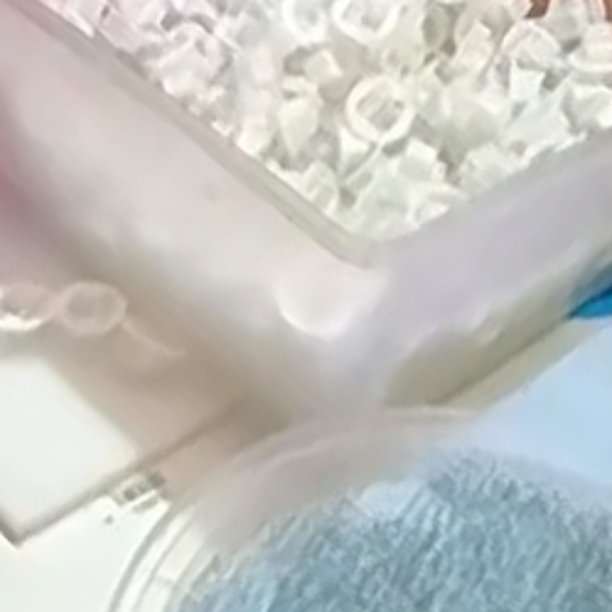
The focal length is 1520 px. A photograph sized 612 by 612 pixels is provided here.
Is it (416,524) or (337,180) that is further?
(337,180)

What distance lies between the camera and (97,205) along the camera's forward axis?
0.675m

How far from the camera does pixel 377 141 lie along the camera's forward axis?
75.5 centimetres

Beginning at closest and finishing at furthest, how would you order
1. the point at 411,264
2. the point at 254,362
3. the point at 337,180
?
the point at 411,264
the point at 254,362
the point at 337,180

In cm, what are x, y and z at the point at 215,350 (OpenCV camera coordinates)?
(-3.9, 1.9, 64.3)

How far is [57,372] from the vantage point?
2.172 feet

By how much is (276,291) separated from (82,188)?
13.4cm

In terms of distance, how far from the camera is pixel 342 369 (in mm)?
599

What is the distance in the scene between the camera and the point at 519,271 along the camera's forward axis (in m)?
0.631

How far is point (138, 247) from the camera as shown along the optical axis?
26.10 inches

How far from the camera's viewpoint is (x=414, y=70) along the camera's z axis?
771mm

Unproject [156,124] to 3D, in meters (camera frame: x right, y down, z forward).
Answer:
(-0.061, -0.074, 0.613)

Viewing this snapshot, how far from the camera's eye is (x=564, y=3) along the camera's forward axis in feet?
2.519

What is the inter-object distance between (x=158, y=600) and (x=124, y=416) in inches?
6.74

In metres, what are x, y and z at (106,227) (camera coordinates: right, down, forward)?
(-0.089, -0.035, 0.676)

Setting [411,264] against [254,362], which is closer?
[411,264]

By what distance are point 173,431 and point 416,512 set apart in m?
0.153

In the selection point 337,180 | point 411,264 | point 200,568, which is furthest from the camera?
point 337,180

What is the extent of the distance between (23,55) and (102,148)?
0.207ft

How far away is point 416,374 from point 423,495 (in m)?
0.108

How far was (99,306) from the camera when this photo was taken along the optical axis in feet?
2.202
